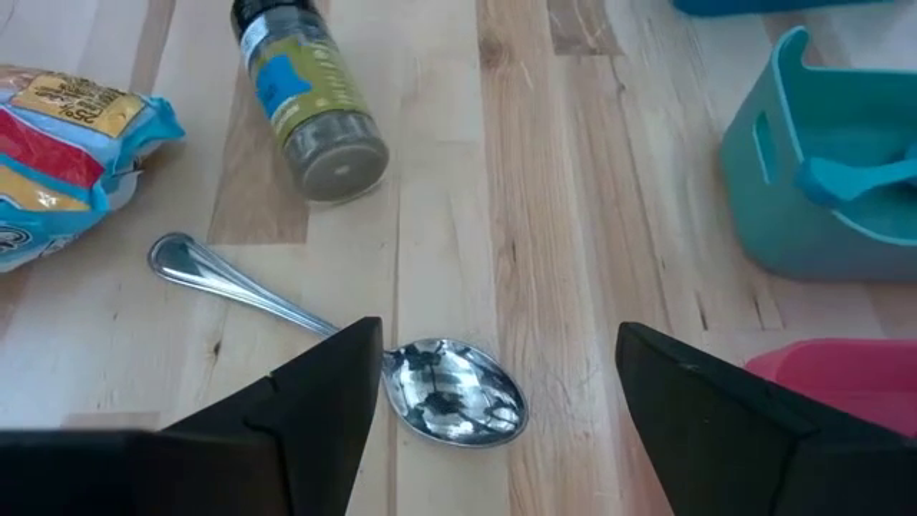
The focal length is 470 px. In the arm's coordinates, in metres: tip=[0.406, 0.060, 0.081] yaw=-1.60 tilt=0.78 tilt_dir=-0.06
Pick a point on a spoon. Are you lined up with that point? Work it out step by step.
Spoon: at (456, 399)
Spot straight below the gripper: (482, 389)
Gap right in the image ≈ -0.009 m
Gap up in the image ≈ -0.003 m
Image right, in the arm's axes = (cos(yaw), sin(yaw)) = (cos(-1.60), sin(-1.60)) = (-0.029, -1.000)
Image up, in the arm's axes = (-sin(yaw), cos(yaw)) = (1.000, -0.029)
Move = gap right × image right + gap up × image up = -0.009 × (-0.029, -1.000) + (-0.003) × (1.000, -0.029) = (-0.003, 0.009) m
Target = tip + move = (0.406, 0.060) + (-0.003, 0.009) = (0.403, 0.069) m
Distance to move = √((-0.003)² + 0.009²) = 0.009 m
Lined up (within 0.02 m)? 0.009 < 0.02, so yes
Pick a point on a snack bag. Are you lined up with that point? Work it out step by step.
Snack bag: at (80, 128)
Spot straight below the gripper: (482, 389)
Gap right in the image ≈ -0.165 m
Gap up in the image ≈ 0.099 m
Image right, in the arm's axes = (cos(yaw), sin(yaw)) = (cos(-1.60), sin(-1.60)) = (-0.029, -1.000)
Image up, in the arm's axes = (-sin(yaw), cos(yaw)) = (1.000, -0.029)
Move = gap right × image right + gap up × image up = -0.165 × (-0.029, -1.000) + 0.099 × (1.000, -0.029) = (0.104, 0.162) m
Target = tip + move = (0.406, 0.060) + (0.104, 0.162) = (0.510, 0.222) m
Distance to move = √(0.104² + 0.162²) = 0.193 m
Lined up (within 0.02 m)? 0.193 ≥ 0.02, so no
